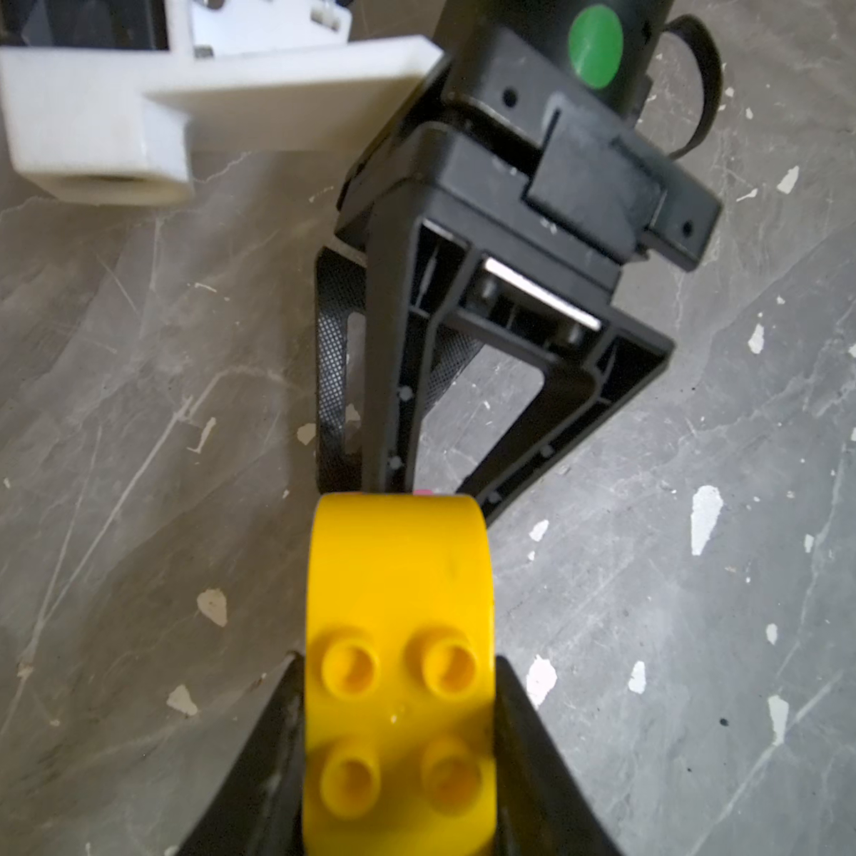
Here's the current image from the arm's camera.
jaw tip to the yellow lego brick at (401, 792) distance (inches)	0.8
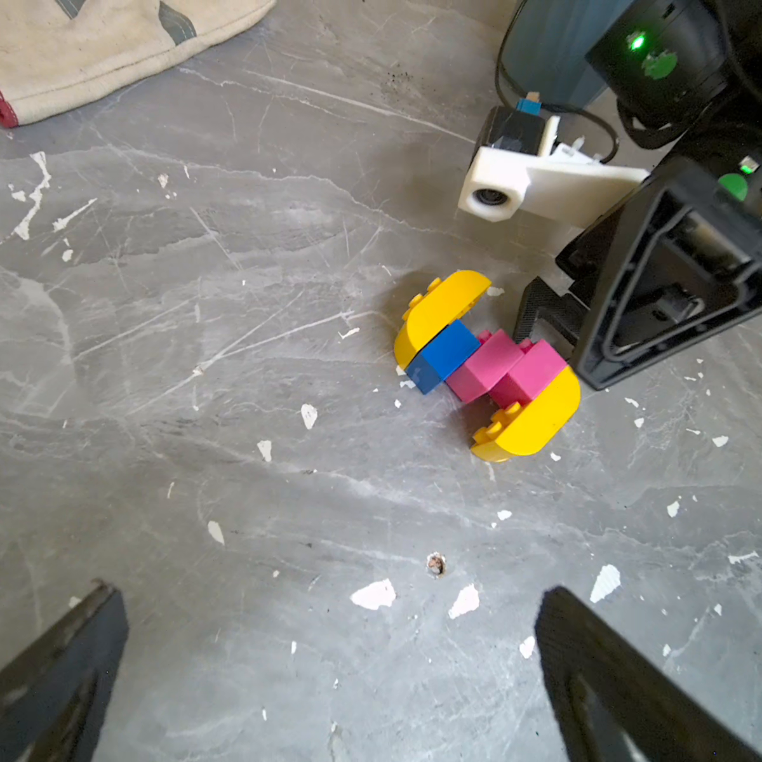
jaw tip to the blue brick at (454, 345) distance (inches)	6.9
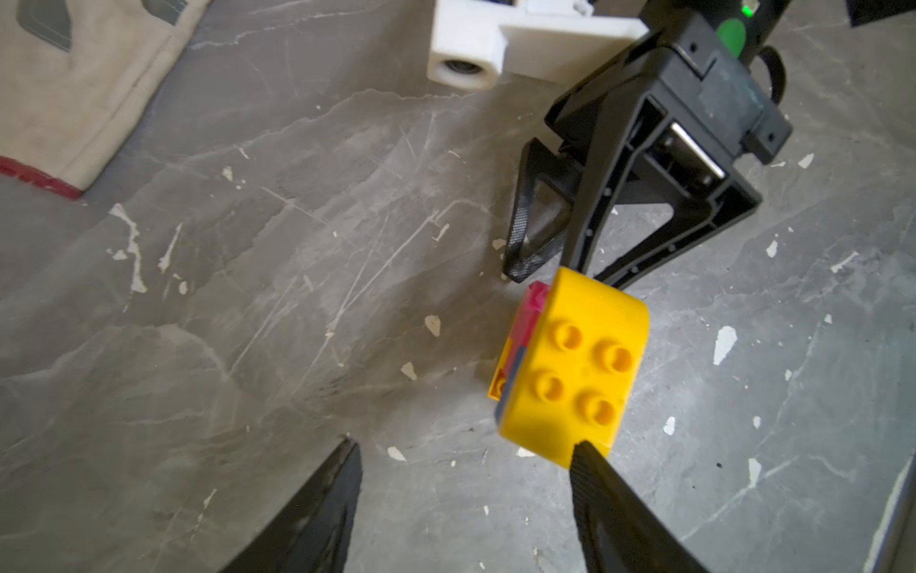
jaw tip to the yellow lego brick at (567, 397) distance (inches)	1.5
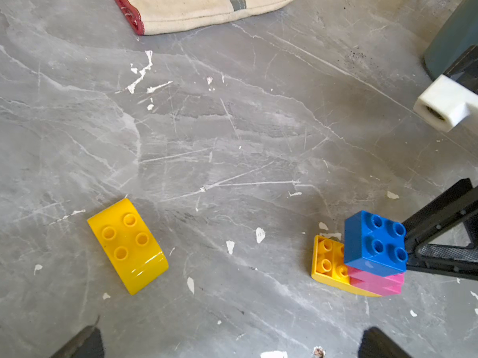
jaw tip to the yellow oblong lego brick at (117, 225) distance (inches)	5.0
